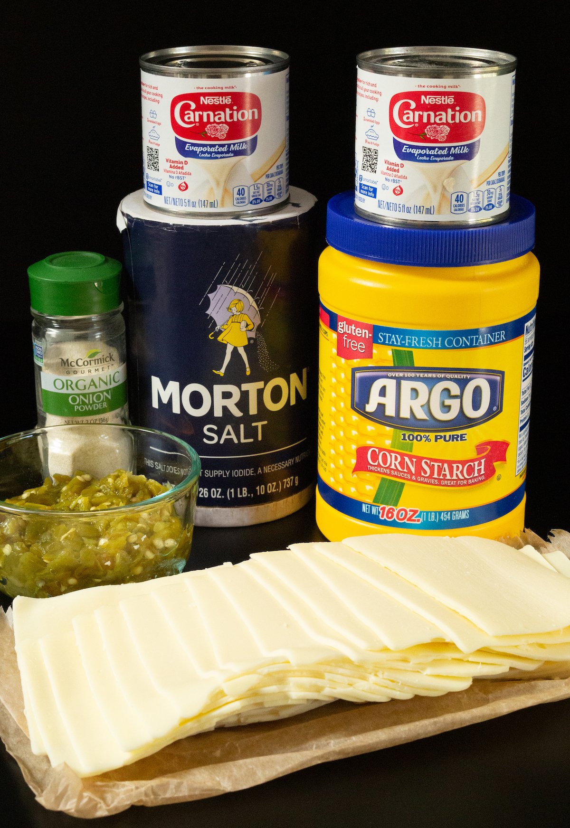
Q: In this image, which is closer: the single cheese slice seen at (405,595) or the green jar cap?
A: The single cheese slice.
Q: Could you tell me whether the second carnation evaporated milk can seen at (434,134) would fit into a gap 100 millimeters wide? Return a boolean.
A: True
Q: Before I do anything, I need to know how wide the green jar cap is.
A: About 41 millimeters.
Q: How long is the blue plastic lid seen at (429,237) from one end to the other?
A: About 85 millimeters.
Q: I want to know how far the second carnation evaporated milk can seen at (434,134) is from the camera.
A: About 687 millimeters.
